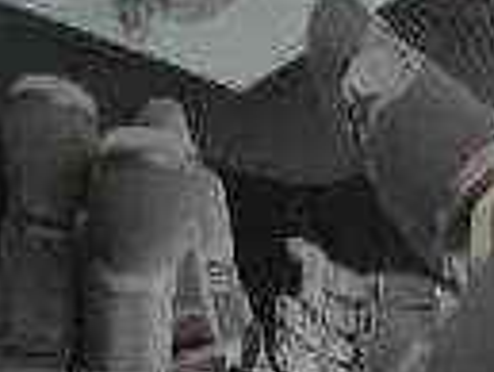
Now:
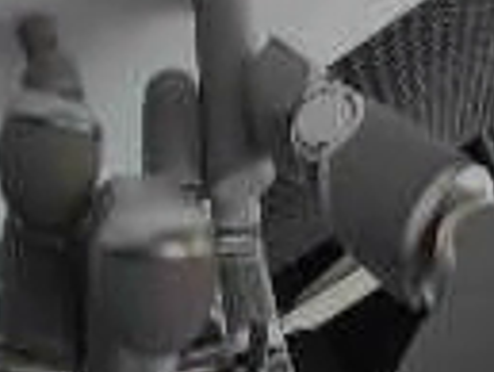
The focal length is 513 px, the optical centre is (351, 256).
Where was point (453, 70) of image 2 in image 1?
out of view
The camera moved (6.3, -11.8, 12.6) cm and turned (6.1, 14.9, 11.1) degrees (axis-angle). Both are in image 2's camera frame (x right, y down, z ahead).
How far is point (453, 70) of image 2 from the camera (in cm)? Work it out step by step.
Match in image 1: out of view, so can't triangulate
Estimated depth ≈ 37.1 cm
